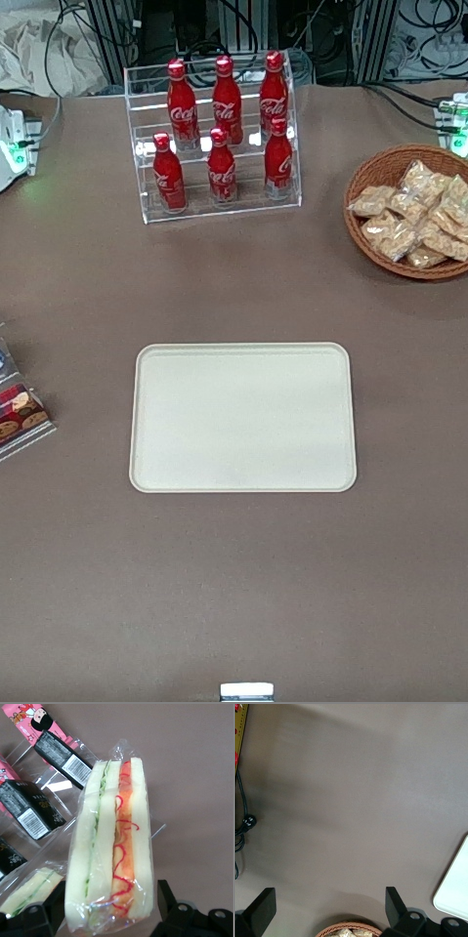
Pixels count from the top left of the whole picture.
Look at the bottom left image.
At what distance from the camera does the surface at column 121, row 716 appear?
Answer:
roughly 335 millimetres
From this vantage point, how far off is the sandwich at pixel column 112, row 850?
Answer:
roughly 121 millimetres
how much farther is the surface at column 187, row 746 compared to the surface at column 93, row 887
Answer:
roughly 229 millimetres
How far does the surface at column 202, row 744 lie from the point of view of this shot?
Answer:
roughly 333 millimetres
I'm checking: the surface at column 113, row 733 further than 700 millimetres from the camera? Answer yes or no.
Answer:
no
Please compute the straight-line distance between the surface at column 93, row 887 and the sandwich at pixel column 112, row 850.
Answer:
roughly 26 millimetres
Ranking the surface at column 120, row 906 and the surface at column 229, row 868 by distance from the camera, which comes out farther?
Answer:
the surface at column 229, row 868
